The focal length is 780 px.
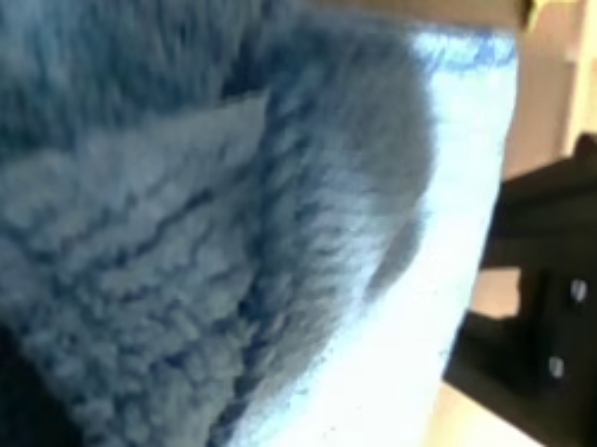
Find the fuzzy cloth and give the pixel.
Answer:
[122, 248]

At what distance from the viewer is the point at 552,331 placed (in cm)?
18.7

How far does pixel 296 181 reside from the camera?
0.109m

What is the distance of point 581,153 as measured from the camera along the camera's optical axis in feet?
0.661

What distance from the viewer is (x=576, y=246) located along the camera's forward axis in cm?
17.5

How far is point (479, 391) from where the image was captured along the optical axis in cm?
19.6

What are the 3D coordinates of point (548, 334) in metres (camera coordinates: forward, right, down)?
(0.189, 0.061, 0.027)

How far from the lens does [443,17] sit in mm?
321

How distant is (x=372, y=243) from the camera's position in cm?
12.5

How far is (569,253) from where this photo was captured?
17.6 centimetres
